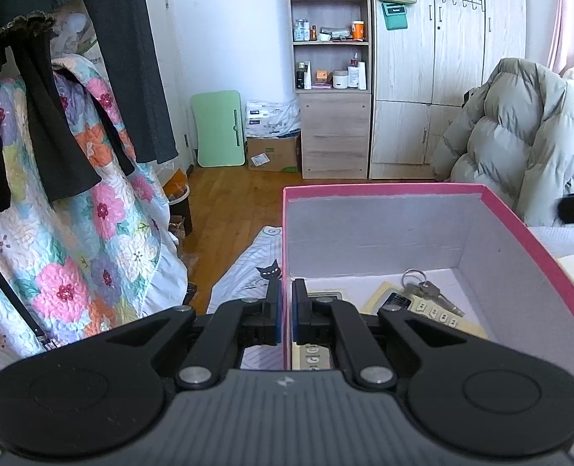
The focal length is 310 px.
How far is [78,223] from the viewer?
0.70 m

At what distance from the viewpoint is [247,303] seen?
98mm

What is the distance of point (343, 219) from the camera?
28.1 cm

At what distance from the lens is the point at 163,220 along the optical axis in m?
1.10

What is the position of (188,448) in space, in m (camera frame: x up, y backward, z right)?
(-0.037, -0.041, -0.017)

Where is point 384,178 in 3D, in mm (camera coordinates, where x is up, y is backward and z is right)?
(370, -2057, 678)

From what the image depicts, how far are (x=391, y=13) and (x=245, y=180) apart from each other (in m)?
1.48

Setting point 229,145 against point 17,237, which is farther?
point 229,145

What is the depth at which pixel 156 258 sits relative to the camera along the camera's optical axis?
3.262ft

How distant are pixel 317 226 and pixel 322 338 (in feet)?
0.64

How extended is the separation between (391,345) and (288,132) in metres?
2.10

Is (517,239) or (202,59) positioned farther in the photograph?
(202,59)

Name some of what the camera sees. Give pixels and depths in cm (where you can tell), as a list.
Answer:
- pink box (383, 192): 26.6 cm
- grey puffer jacket (520, 140): 74.9 cm
- beige calculator (425, 314)
- floral quilt (73, 248): 63.8 cm

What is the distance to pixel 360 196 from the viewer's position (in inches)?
10.52

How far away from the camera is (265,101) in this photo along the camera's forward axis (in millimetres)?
2090

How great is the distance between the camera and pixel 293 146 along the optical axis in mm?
2070

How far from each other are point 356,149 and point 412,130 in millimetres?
397

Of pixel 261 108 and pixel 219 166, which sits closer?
pixel 261 108
